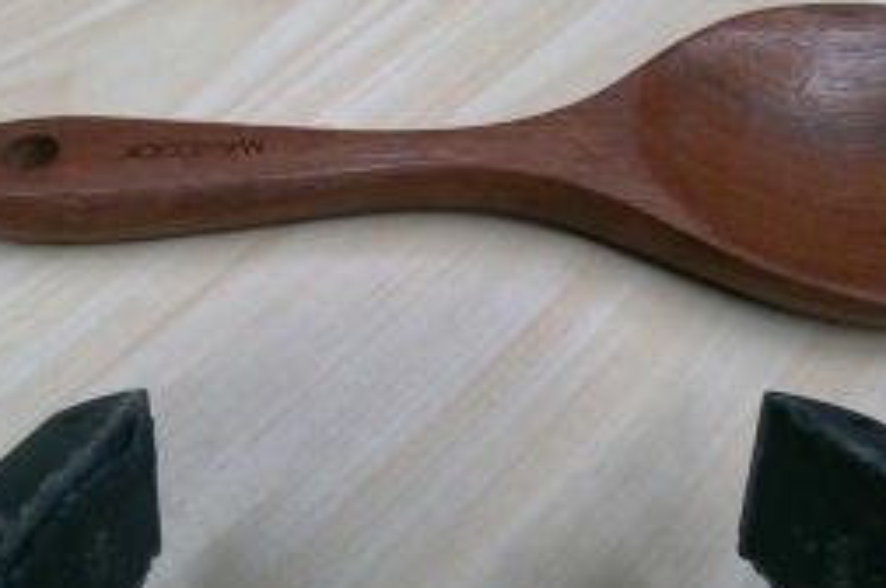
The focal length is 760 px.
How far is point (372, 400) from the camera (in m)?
0.131
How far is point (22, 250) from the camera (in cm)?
14.3
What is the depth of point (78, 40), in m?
0.167
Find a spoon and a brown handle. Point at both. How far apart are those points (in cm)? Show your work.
Spoon: at (845, 159), depth ≈ 15.2 cm
Brown handle: at (61, 180), depth ≈ 13.5 cm
Gap in the image plane ≈ 15.1 cm
Depth gap = 15.2 - 13.5 = 1.7 cm
Straight-line distance = √(gap in the image plane² + depth gap²) = √(15.1² + 1.7²) = 15.2 cm
